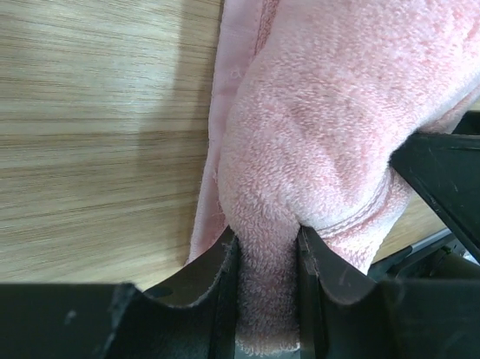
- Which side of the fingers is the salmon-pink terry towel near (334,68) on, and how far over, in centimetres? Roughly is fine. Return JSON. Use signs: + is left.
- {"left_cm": -2}
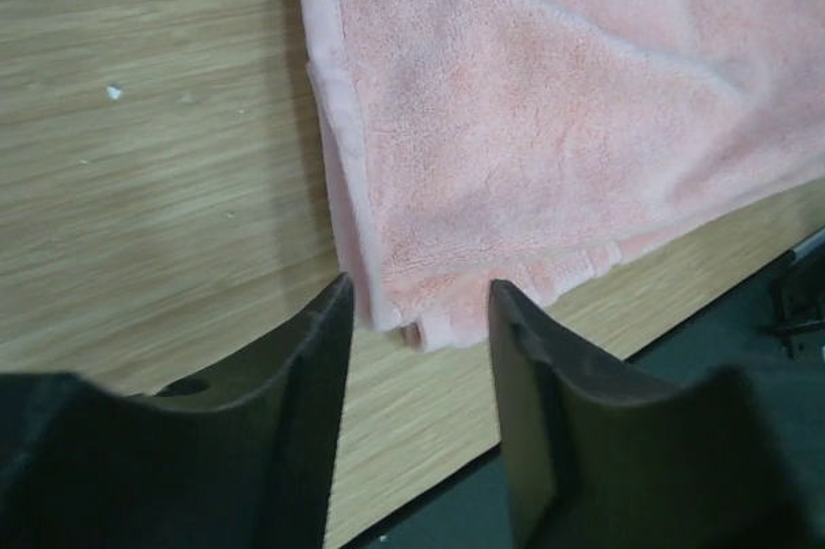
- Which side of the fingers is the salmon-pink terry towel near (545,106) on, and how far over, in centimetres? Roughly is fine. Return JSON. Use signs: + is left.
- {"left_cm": -6}
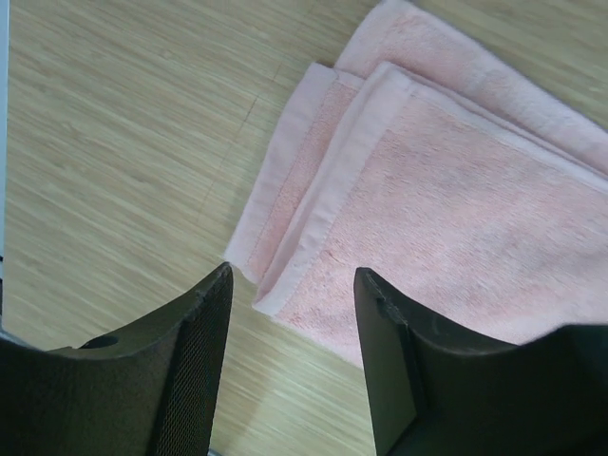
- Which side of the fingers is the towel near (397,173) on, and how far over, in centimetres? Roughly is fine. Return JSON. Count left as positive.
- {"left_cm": -6}
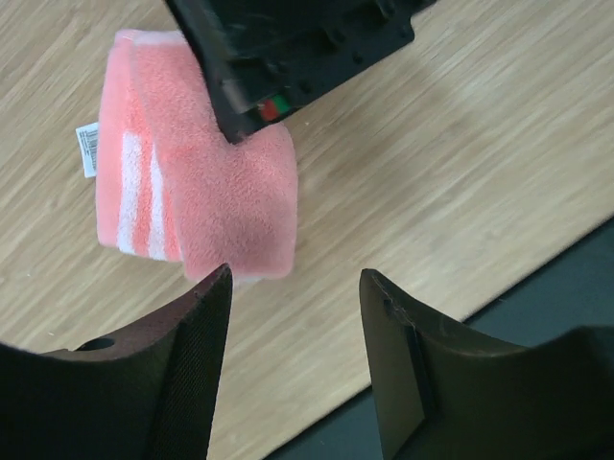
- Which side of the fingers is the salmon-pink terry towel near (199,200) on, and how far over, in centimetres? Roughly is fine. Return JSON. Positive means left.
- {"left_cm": 5}
